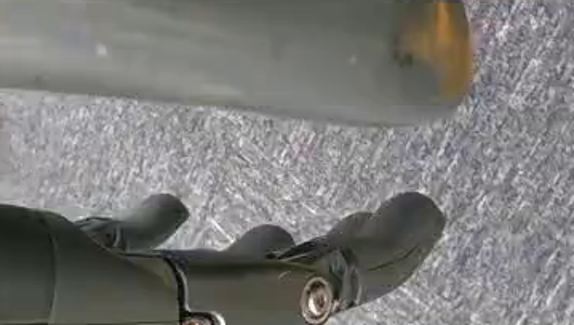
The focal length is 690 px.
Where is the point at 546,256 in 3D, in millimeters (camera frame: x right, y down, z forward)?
(182, 67, 497)

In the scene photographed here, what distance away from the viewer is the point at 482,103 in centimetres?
51.9

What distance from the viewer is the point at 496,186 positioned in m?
0.516

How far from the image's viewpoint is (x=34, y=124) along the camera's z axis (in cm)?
94.4

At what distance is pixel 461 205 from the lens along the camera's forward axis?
1.760ft

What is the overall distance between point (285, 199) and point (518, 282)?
229 mm

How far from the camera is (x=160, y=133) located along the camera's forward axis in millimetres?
764

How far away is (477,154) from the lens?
20.63 inches

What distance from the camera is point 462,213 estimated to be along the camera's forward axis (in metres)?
0.536

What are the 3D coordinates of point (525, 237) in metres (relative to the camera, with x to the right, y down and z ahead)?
(0.170, 0.054, 0.505)

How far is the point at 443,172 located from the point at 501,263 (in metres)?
0.080

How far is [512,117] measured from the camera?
0.504 m

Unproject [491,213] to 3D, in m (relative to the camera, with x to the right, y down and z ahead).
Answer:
(0.151, 0.038, 0.520)

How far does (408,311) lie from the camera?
57.3 cm
